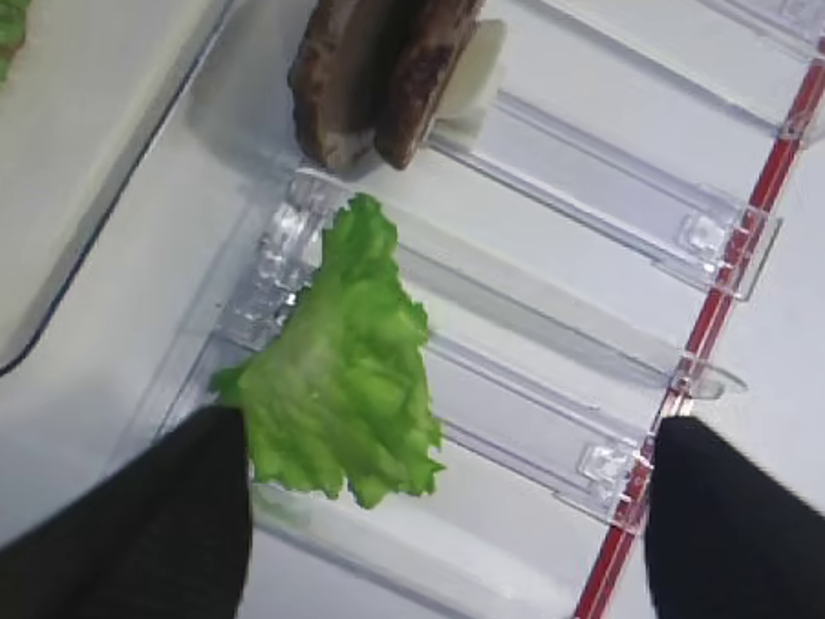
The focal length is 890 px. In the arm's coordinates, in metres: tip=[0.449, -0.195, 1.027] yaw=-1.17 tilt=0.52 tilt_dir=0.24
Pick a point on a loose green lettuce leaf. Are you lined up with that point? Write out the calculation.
Loose green lettuce leaf: at (339, 374)
Going straight down, the gripper lands at: (410, 423)
Gap right in the image: about -0.021 m
Gap up in the image: about 0.013 m
Image right, in the arm's axes = (cos(yaw), sin(yaw)) = (cos(-1.17), sin(-1.17)) = (0.390, -0.921)
Image up, in the arm's axes = (-sin(yaw), cos(yaw)) = (0.921, 0.390)
Move = gap right * image right + gap up * image up = -0.021 * (0.390, -0.921) + 0.013 * (0.921, 0.390) = (0.004, 0.024) m
Goal = tip + move = (0.449, -0.195) + (0.004, 0.024) = (0.453, -0.171) m
Length of the move = sqrt(0.004^2 + 0.024^2) = 0.024 m
Lined up (within 0.02 m)? 0.024 >= 0.02, so no
